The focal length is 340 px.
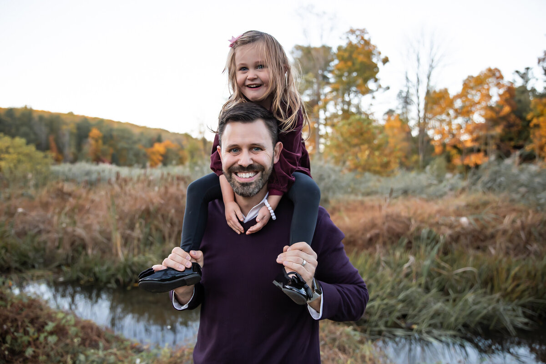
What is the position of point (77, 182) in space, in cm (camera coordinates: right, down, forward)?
(-674, 2, 1171)

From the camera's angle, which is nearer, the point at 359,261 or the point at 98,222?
the point at 359,261

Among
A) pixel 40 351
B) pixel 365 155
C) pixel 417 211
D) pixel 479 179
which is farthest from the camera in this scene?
pixel 365 155

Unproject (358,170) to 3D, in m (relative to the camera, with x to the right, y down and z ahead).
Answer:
(2.84, -0.37, 11.27)

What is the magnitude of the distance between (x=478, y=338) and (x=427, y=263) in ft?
3.31

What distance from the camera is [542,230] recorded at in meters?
5.73

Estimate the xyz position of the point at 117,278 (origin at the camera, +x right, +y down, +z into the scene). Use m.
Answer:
(-2.36, 1.46, 5.15)

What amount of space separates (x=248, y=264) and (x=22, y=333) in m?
2.89

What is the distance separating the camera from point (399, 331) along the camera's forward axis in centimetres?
399

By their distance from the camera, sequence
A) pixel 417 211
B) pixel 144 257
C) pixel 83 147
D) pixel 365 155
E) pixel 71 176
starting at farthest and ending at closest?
pixel 83 147 > pixel 71 176 > pixel 365 155 > pixel 417 211 > pixel 144 257

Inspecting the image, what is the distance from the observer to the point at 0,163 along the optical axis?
9.77 meters

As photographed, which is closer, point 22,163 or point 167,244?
point 167,244

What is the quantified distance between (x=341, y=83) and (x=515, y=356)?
12514mm

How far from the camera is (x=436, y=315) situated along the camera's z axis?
13.9ft

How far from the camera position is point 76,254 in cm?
557

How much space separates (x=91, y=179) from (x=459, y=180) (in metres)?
12.2

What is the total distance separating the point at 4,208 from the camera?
638 cm

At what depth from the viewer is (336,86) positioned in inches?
586

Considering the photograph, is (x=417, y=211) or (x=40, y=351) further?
(x=417, y=211)

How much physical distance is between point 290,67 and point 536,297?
506 cm

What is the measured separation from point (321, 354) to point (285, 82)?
2.52m

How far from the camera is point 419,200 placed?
319 inches

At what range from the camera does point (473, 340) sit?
4.06 m
